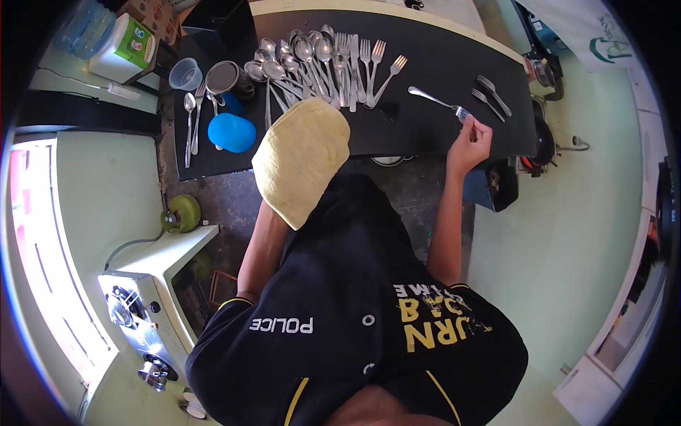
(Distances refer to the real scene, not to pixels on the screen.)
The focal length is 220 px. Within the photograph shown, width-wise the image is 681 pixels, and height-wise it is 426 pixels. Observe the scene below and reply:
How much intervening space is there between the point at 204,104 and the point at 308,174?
29.7 cm

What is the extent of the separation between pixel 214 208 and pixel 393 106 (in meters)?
1.41

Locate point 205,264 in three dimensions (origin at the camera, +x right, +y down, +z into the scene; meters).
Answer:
(-1.032, 0.401, 1.396)

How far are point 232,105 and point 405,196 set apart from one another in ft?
4.87

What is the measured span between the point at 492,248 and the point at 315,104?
189.5 cm

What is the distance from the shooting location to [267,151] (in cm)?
32.1

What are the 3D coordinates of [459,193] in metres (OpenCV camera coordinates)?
(0.251, -0.040, 0.417)

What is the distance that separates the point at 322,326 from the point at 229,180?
147.0cm

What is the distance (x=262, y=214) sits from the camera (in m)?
0.37

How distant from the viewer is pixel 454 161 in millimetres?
402

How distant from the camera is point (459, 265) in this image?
0.41 metres

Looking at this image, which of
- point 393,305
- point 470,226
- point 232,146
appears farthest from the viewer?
point 470,226

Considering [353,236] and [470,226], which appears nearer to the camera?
[353,236]

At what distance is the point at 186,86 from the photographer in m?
0.33

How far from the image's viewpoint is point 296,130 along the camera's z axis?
1.091ft

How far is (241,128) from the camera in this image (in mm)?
360

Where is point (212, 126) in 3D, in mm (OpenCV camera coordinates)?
(-218, -145, 302)

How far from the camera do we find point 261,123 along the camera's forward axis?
0.41 meters

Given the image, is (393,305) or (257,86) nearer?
(393,305)

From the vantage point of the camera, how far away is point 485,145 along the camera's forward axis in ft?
1.19

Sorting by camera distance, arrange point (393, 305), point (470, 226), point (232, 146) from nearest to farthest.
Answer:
1. point (393, 305)
2. point (232, 146)
3. point (470, 226)

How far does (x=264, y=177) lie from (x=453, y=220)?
375 millimetres
